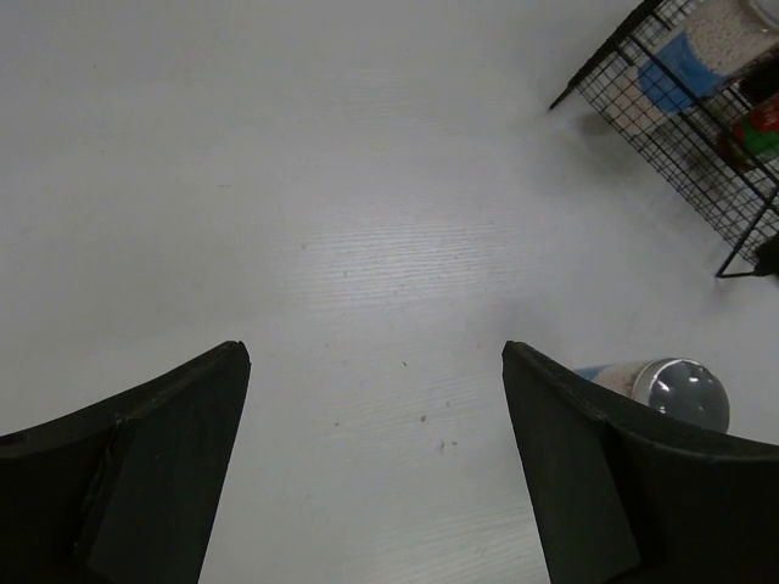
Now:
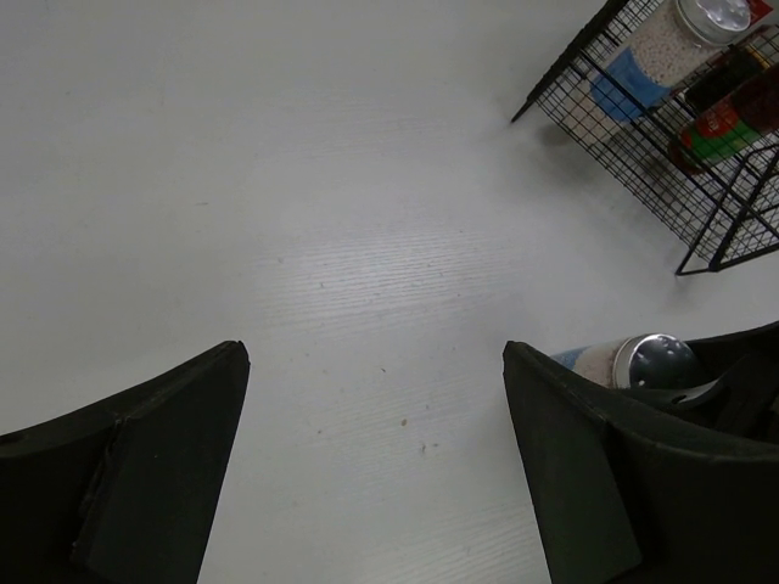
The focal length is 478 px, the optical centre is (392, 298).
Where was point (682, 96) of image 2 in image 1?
[736, 86]
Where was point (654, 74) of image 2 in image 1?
[710, 62]
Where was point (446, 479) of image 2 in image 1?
[463, 479]
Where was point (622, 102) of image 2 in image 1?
[672, 91]
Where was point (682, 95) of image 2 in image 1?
[736, 85]
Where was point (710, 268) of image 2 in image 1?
[755, 271]
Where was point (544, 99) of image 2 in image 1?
[586, 85]
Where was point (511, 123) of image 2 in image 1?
[549, 110]
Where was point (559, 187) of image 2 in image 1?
[596, 180]
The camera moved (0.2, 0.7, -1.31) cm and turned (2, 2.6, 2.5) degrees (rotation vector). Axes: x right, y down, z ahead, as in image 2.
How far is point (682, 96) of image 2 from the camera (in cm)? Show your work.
In image 1: (736, 86)
Lens distortion: small
With the camera's turn undone = (736, 86) rotated by (-2, -2.6, -2.5) degrees = (691, 98)
Disparity in x = 691 - 682 = 9 px, too small to triangulate
Estimated depth ≈ 55.7 cm
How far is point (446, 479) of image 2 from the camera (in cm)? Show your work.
In image 1: (463, 479)
Lens distortion: small
With the camera's turn undone = (463, 479) rotated by (-2, -2.6, -2.5) degrees = (450, 494)
Disparity in y = 494 - 479 = 15 px
Pixels from centre = 494 - 298 = 196 px
Depth = (focal length · move down - pixels from centre · move ahead) / disparity = (478 · 0.7 - 196 · (-1.31)) / 15 = (334.6 - (-256.76)) / 15 = 591.36 / 15 = 39.4 cm
